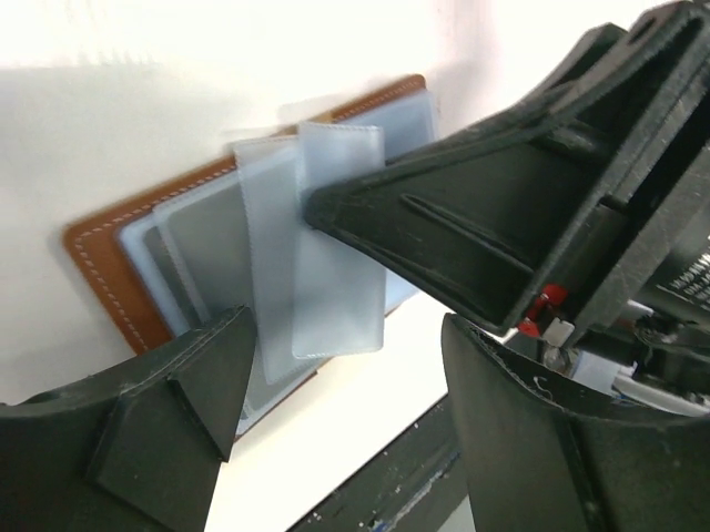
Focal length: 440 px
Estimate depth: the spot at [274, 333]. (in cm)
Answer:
16.9 cm.
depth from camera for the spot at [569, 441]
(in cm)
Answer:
5.6 cm.
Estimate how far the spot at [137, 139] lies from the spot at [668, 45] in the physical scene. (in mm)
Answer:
145 mm.
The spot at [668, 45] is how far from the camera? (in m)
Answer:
0.110 m.
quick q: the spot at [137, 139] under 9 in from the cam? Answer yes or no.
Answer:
Yes.
